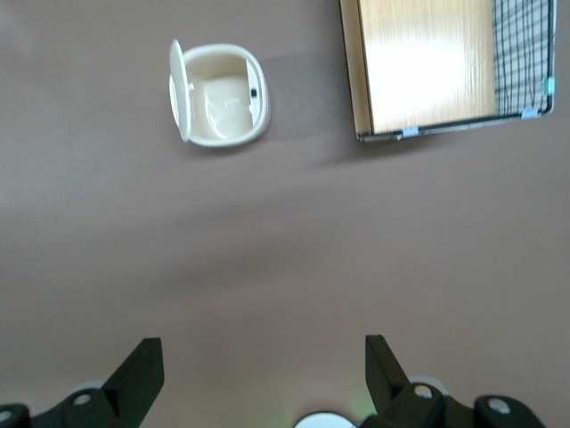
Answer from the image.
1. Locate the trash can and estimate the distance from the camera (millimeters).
column 220, row 95, 588 mm
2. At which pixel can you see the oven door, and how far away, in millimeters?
I can't find the oven door in this picture.
